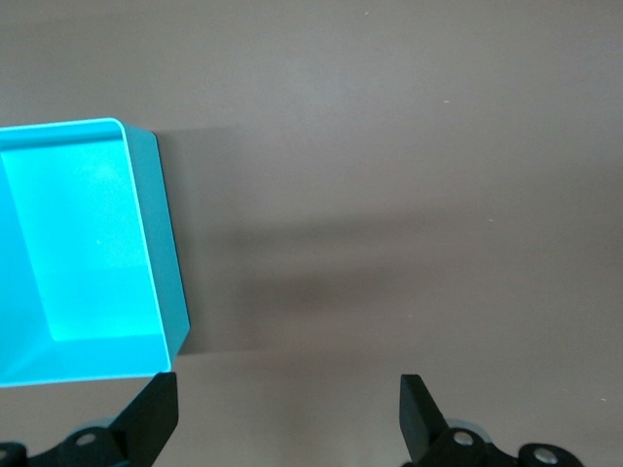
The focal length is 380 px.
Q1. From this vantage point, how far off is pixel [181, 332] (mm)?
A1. 556 mm.

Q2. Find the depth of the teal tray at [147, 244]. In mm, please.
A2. 465 mm.

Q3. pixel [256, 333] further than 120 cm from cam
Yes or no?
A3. No.

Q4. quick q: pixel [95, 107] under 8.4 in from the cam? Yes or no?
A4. No.

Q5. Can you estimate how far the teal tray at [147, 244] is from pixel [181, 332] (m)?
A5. 0.160 m.

